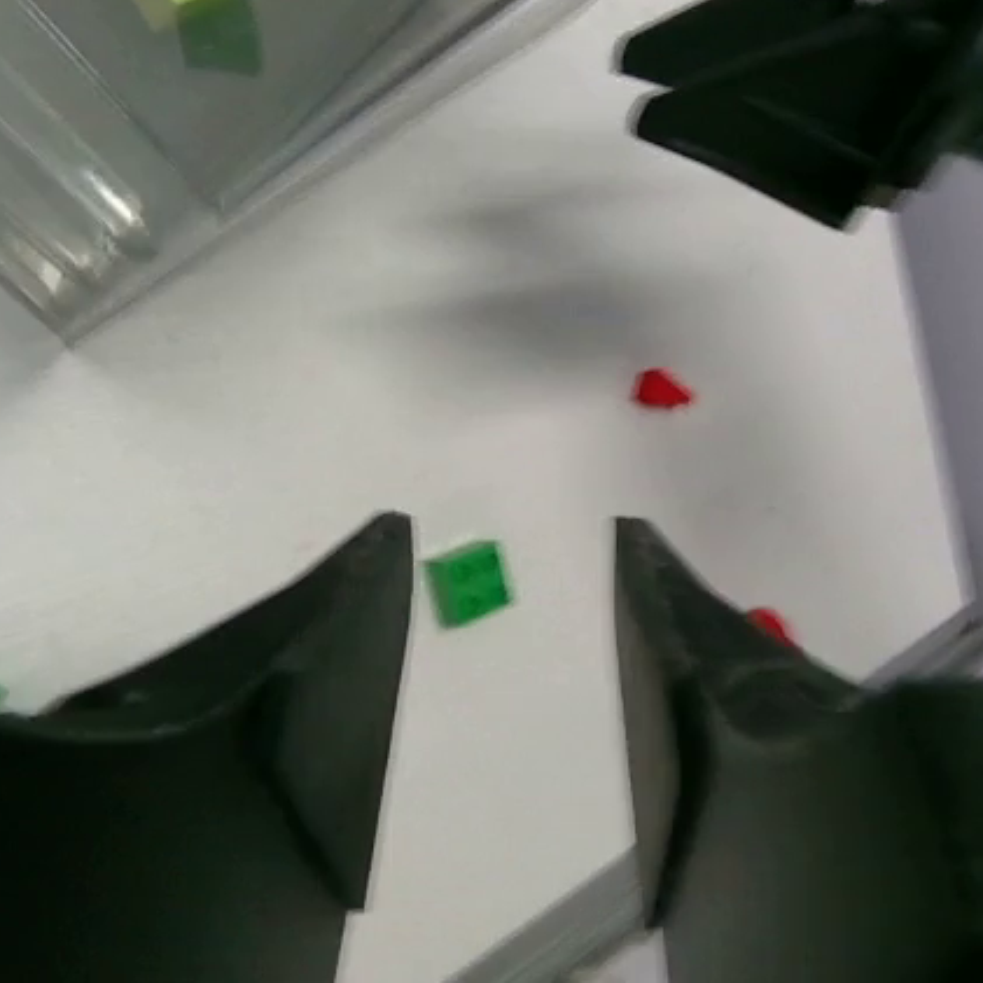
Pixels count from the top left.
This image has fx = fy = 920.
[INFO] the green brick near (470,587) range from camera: 423mm
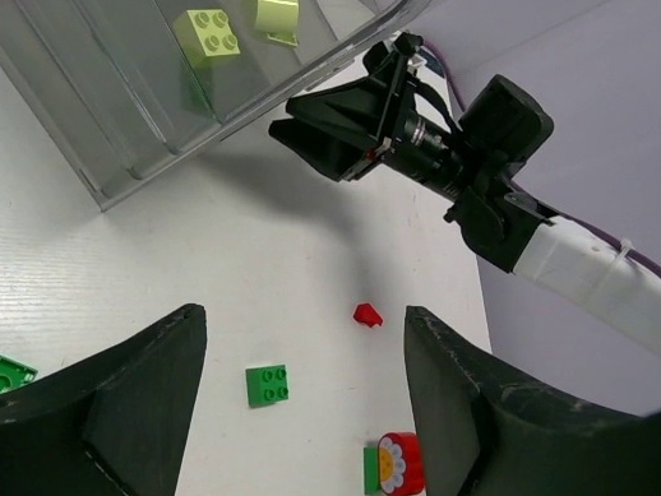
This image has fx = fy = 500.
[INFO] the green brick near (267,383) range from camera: 443mm
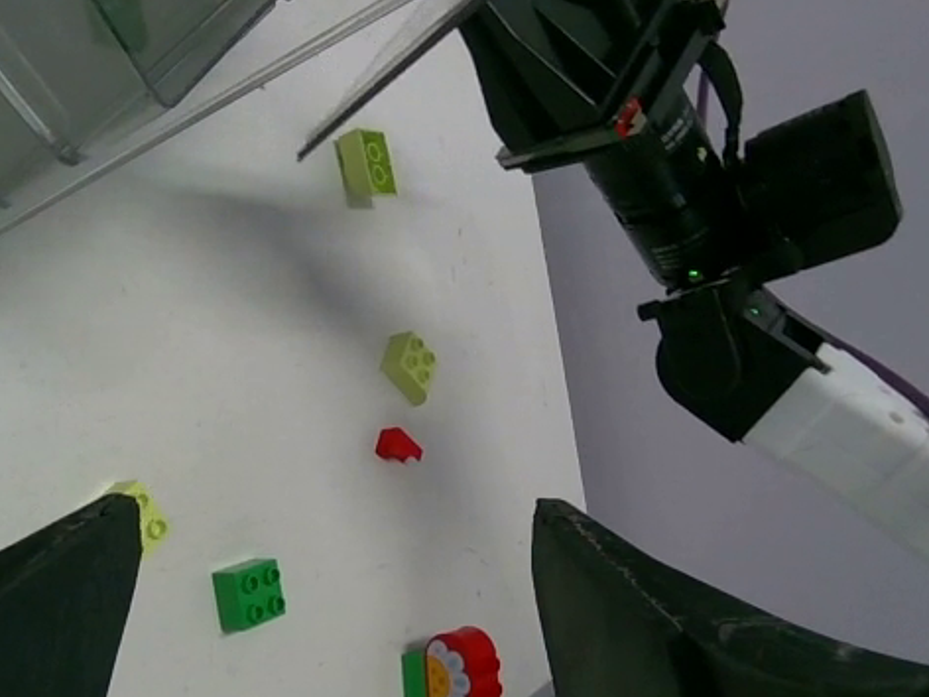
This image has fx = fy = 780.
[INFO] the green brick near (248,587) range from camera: 409mm
